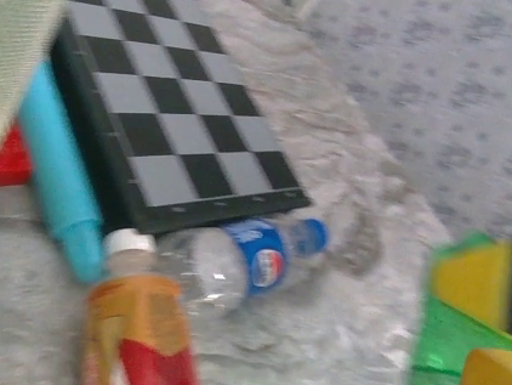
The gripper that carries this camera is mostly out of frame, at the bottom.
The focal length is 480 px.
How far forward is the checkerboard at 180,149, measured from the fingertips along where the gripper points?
27.5 centimeters more.

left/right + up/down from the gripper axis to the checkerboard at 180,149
It's 2.9 centimeters left and 5.1 centimeters down in the gripper's frame.

